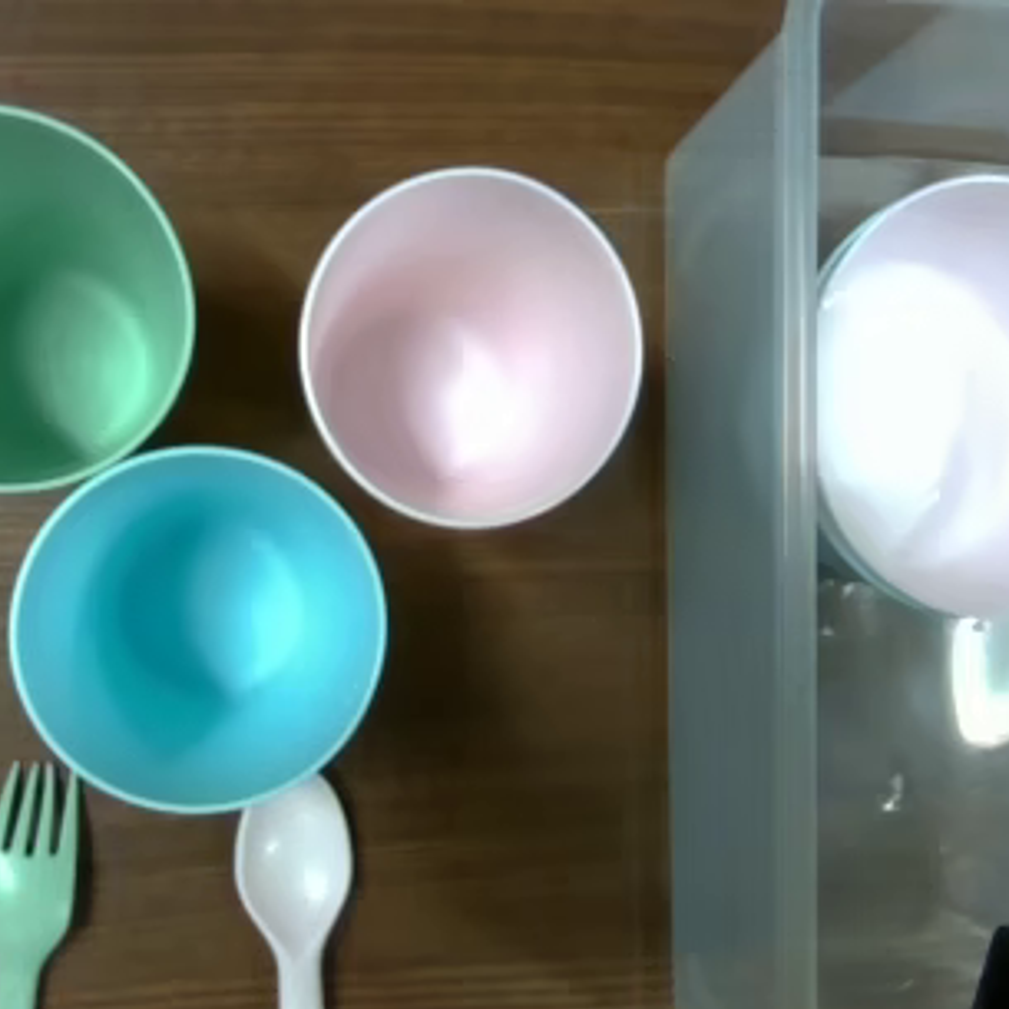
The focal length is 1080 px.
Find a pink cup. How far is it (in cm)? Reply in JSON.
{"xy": [474, 309], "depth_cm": 30.1}
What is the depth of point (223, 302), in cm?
30.1
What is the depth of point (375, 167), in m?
0.308
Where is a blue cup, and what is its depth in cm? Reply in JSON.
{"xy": [203, 623], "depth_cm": 30.1}
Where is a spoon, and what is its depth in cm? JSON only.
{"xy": [289, 838], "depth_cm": 30.7}
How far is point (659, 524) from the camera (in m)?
0.333
